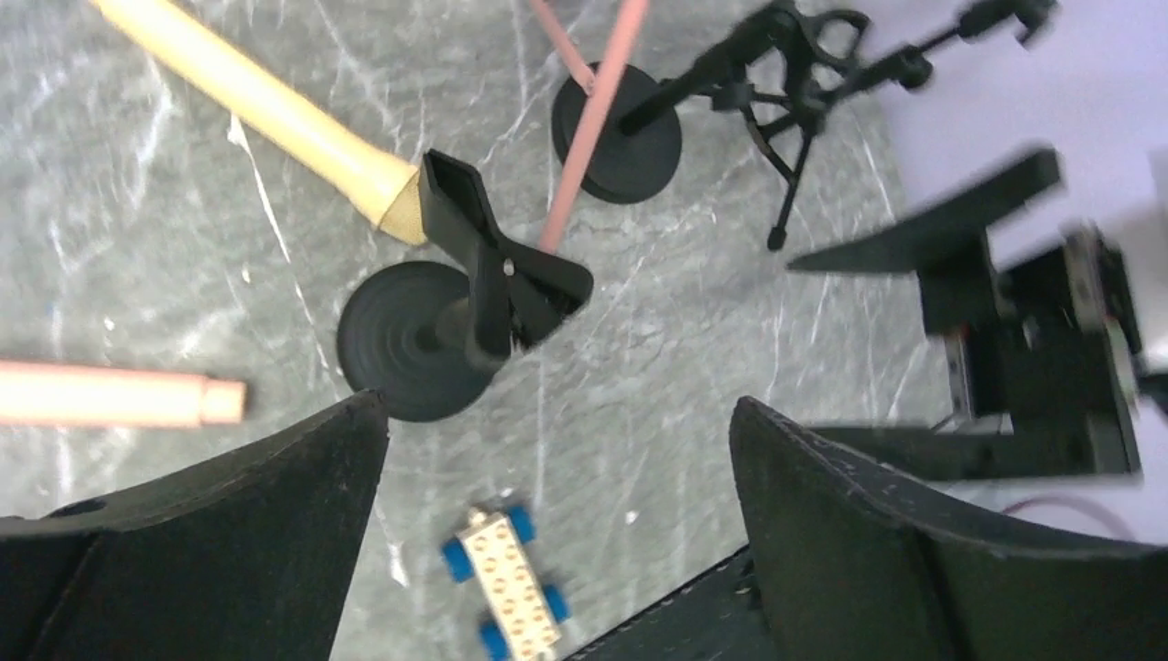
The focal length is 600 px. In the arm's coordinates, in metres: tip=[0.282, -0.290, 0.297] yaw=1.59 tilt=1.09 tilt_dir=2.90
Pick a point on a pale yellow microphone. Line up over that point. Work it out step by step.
Pale yellow microphone: at (263, 103)
Going straight down, the gripper lands at: (388, 411)
Gap right in the picture ≈ -0.089 m
Gap up in the picture ≈ 0.179 m
Picture right, in the arm's axes = (cos(yaw), sin(yaw)) = (cos(1.59), sin(1.59)) = (-0.019, 1.000)
Picture up, in the arm's axes = (-sin(yaw), cos(yaw)) = (-1.000, -0.019)
Move = gap right × picture right + gap up × picture up = -0.089 × (-0.019, 1.000) + 0.179 × (-1.000, -0.019) = (-0.177, -0.092) m
Target = tip + move = (0.282, -0.290) + (-0.177, -0.092) = (0.105, -0.382) m
Distance to move = √((-0.177)² + (-0.092)²) = 0.199 m
Lined up before the move (within 0.02 m)? 0.199 ≥ 0.02, so no
